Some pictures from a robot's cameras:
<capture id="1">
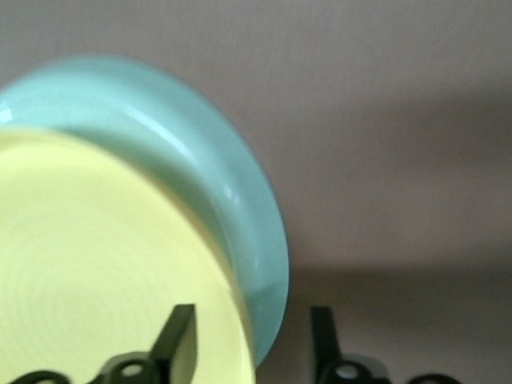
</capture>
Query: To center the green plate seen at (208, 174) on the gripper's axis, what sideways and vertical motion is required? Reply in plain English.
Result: 2.2 cm to the left and 5.0 cm up to line up with the green plate seen at (208, 174).
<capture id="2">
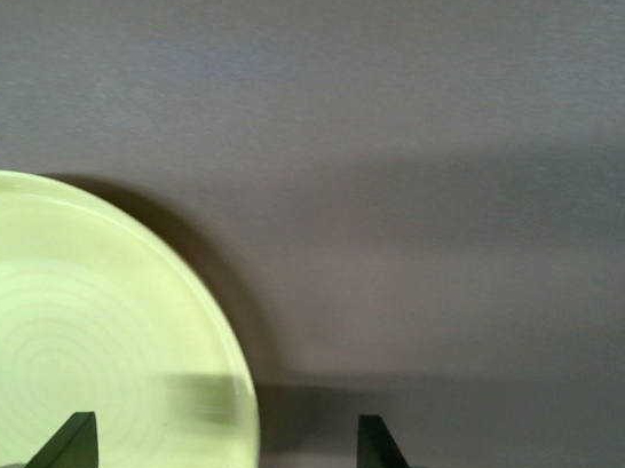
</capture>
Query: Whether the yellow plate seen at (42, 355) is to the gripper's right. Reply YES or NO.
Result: NO.
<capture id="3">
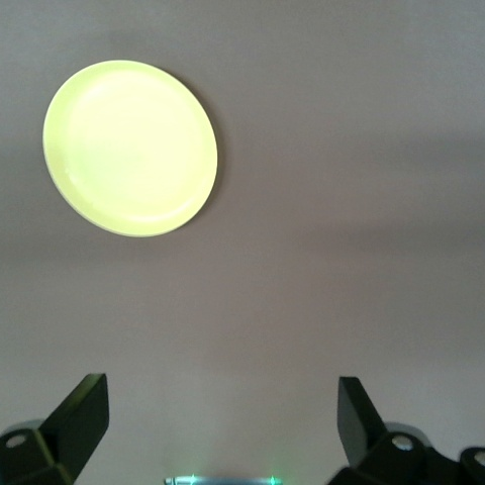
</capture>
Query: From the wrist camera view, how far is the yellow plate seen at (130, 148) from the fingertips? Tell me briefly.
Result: My estimate: 33.3 cm.
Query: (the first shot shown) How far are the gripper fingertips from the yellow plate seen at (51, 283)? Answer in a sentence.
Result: Distance is 13.2 cm.
